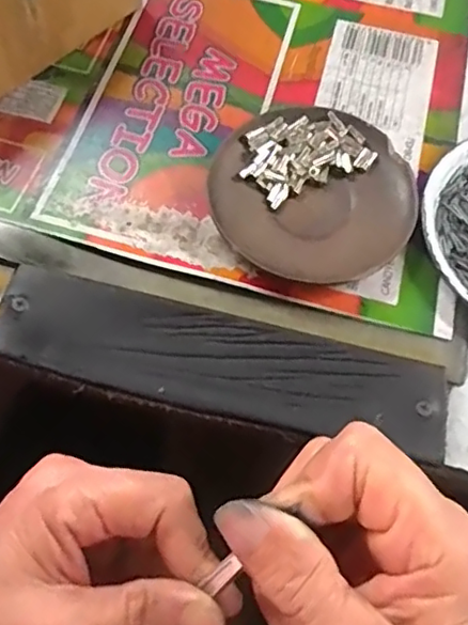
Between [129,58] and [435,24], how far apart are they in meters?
0.21

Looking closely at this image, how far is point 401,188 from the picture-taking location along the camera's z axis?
35.3 centimetres

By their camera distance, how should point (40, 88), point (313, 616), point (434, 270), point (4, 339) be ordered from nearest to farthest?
point (313, 616) → point (4, 339) → point (434, 270) → point (40, 88)

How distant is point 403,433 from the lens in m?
0.31

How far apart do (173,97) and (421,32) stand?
181mm

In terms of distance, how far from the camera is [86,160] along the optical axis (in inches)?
14.40

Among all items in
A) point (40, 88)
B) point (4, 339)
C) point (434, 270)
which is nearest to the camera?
point (4, 339)

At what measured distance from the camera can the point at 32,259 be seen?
0.34 meters

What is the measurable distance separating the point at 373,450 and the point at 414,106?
0.918 feet

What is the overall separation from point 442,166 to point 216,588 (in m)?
0.26

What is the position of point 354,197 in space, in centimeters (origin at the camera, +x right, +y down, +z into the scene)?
(6.9, -6.7, 35.6)

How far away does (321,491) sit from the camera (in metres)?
0.19

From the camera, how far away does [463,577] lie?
0.18m

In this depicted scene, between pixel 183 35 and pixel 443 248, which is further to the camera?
pixel 183 35

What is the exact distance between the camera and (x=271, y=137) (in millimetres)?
362

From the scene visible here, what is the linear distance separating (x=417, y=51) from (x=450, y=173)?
4.15 inches

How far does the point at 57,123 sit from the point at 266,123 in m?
0.13

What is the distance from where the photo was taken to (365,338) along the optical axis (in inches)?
13.07

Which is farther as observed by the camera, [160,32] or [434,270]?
[160,32]

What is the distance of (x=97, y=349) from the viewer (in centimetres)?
31.6

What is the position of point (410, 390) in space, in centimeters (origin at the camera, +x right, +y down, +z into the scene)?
(8.7, 3.7, 31.5)

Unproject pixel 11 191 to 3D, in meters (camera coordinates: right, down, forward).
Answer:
(-0.127, -0.070, 0.355)

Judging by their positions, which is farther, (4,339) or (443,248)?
(443,248)
